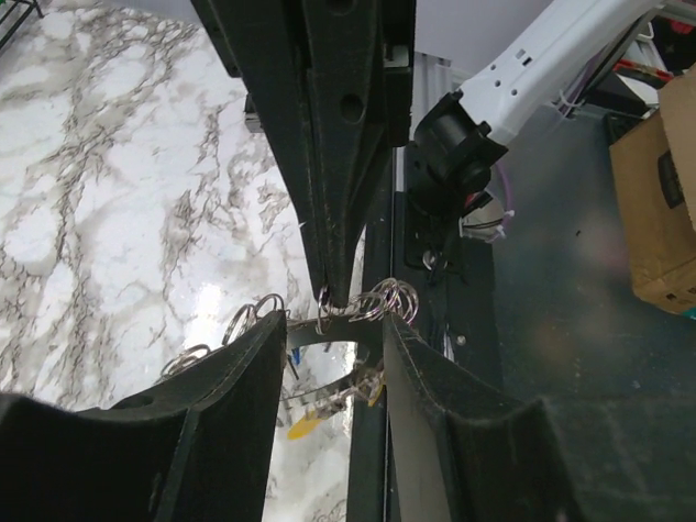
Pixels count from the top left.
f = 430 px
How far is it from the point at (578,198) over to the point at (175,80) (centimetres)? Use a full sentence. The distance from the point at (578,198) to the point at (175,80) is 58.6 centimeters.
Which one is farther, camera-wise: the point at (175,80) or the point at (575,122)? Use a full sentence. Between the point at (175,80) and the point at (575,122), the more distant from the lens is the point at (575,122).
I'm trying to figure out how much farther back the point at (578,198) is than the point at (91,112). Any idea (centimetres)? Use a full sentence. How much farther the point at (578,198) is than the point at (91,112) from the camera: 11.3 centimeters.
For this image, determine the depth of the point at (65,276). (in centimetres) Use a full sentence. The depth at the point at (65,276) is 41.1 centimeters.
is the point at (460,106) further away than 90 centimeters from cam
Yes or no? No
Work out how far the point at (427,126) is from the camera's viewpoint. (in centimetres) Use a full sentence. The picture puts the point at (427,126) at a depth of 44.6 centimeters.
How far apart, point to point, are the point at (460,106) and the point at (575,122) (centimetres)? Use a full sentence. Measured in 3D, the distance from the point at (460,106) to the point at (575,122) is 40.5 centimeters.
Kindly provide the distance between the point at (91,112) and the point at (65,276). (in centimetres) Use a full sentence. Taking depth into account, the point at (91,112) and the point at (65,276) are 21.9 centimeters apart.
